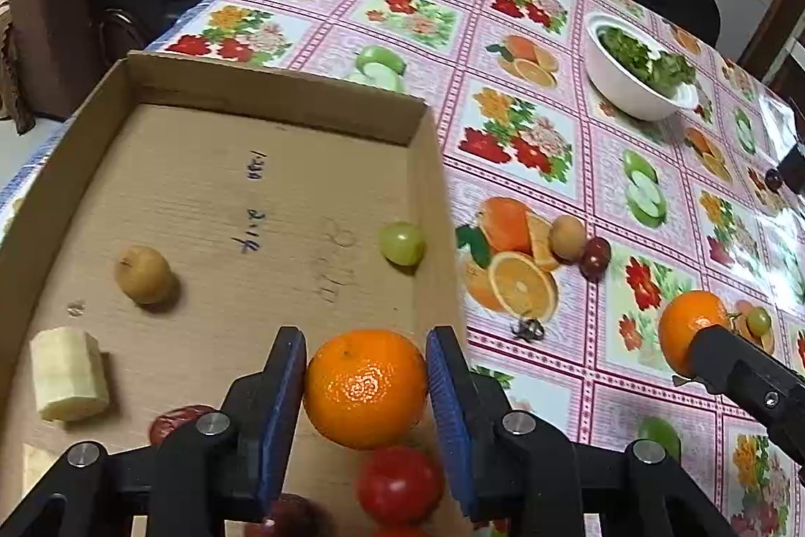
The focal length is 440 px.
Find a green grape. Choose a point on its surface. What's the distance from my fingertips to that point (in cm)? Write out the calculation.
Where the fingertips would meet: pixel (363, 341), depth ~ 13.1 cm
Green grape: pixel (402, 244), depth ~ 22.5 cm
Forward = object depth - fingertip depth = 22.5 - 13.1 = 9.4 cm
Right of the fingertips ~ 1.9 cm
Down from the fingertips ~ -2.5 cm
Distance = sqrt(forward**2 + right**2 + down**2) = sqrt(9.4**2 + 1.9**2 + (-2.5)**2) = 9.9 cm
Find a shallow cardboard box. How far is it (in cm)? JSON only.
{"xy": [271, 92], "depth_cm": 26.6}
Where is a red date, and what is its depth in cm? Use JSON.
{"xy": [596, 260], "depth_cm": 25.1}
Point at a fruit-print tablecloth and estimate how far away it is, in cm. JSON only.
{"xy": [530, 156], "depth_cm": 31.6}
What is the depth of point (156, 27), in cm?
106.7
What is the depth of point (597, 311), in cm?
24.4
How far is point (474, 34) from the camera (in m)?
0.411
